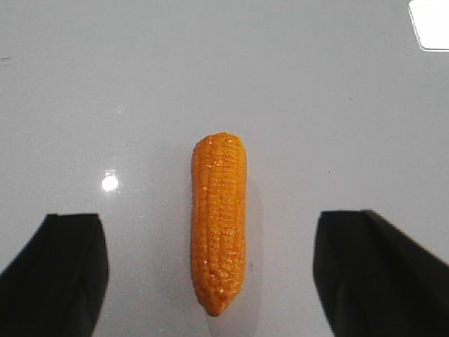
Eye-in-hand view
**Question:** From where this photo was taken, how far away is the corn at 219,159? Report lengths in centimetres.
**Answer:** About 36.4 centimetres.

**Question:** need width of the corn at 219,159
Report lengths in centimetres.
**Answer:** About 3.7 centimetres.

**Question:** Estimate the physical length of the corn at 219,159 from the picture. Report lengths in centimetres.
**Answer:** About 13.1 centimetres.

